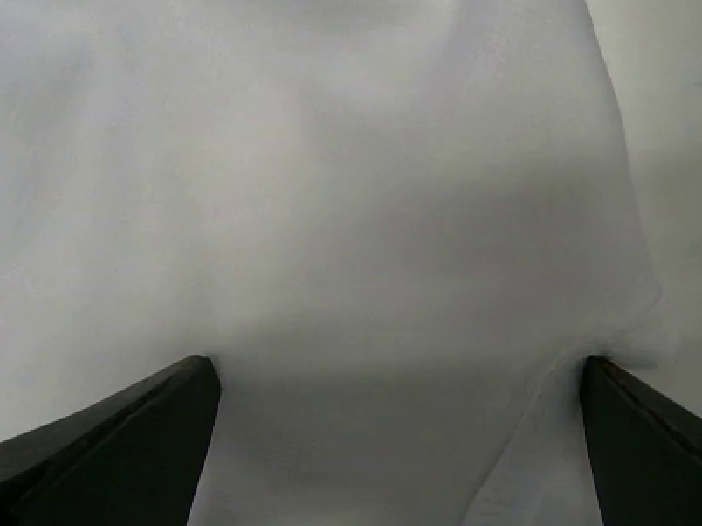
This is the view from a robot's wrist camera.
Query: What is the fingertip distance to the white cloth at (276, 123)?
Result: 5.9 centimetres
